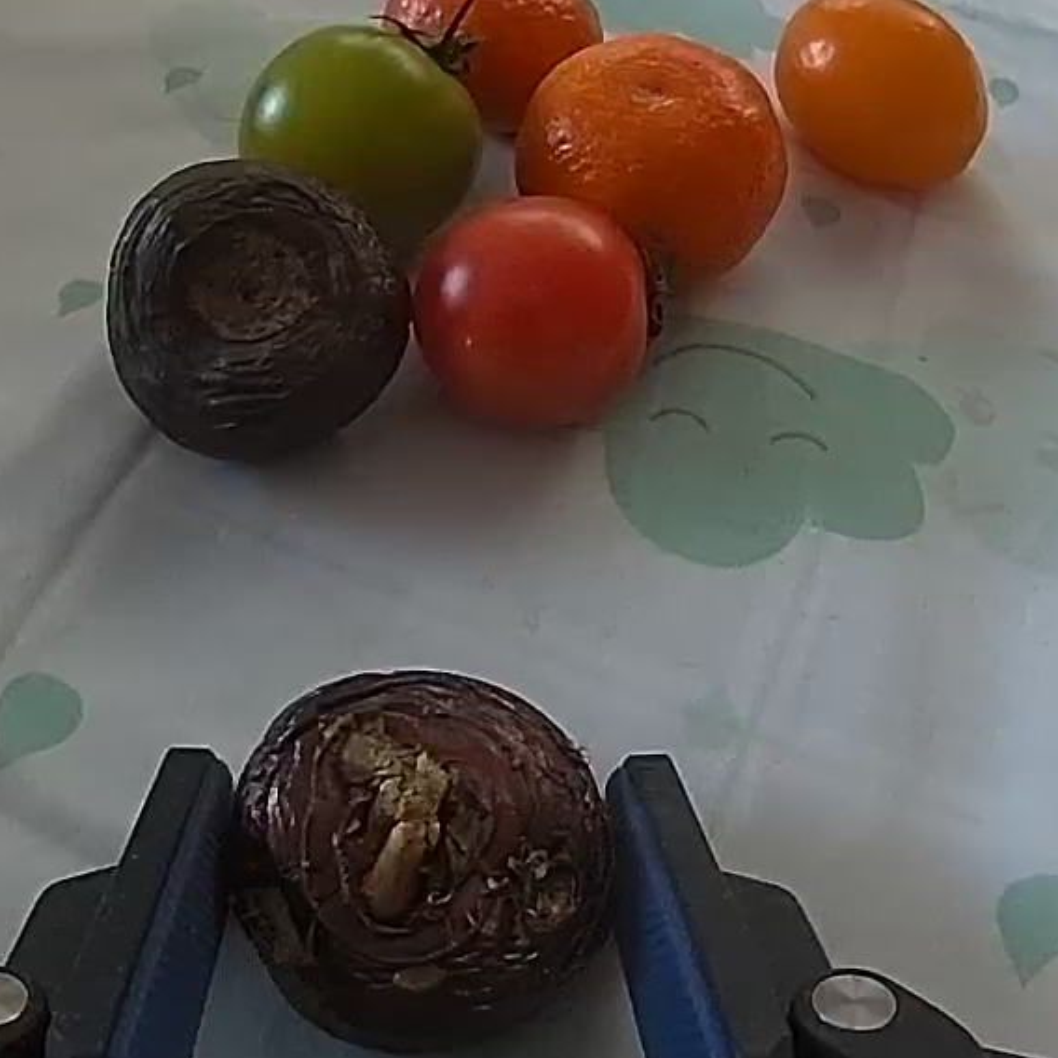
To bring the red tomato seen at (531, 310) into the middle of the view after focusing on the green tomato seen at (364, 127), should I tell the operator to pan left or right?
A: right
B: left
A: right
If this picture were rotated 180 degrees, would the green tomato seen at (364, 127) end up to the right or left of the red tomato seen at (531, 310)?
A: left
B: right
B: right
